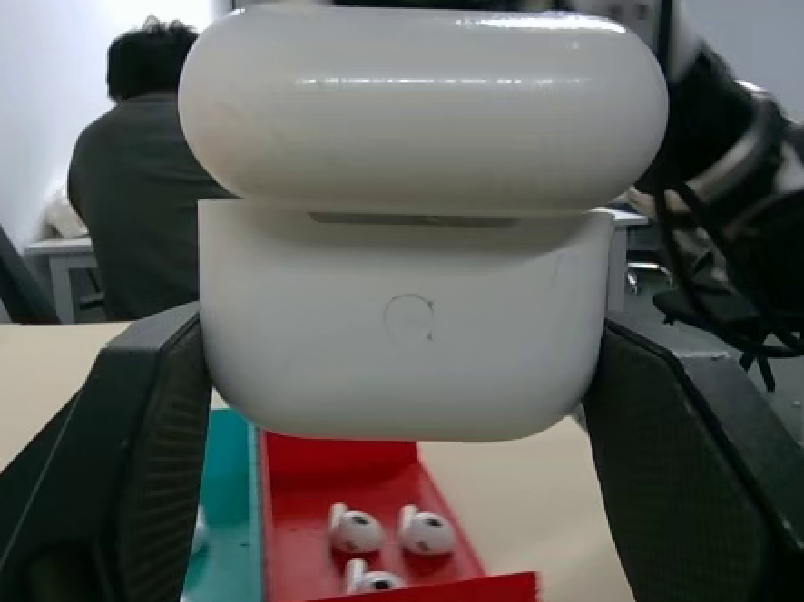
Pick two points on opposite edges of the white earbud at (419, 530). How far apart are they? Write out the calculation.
Real size ~ 2.2 cm
Edge pixels: (400, 530), (454, 530)
Size in the image = 454 - 400 = 54 px
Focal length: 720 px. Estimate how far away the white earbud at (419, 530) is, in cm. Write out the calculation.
Depth = focal length * real size / size in the image = 720 * 2.2 / 54 = 29.3 cm
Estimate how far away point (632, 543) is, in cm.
8.0
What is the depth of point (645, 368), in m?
0.081
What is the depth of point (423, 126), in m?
0.074
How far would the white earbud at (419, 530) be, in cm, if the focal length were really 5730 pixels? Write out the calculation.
Depth = focal length * real size / size in the image = 5730 * 2.2 / 54 = 233.4 cm
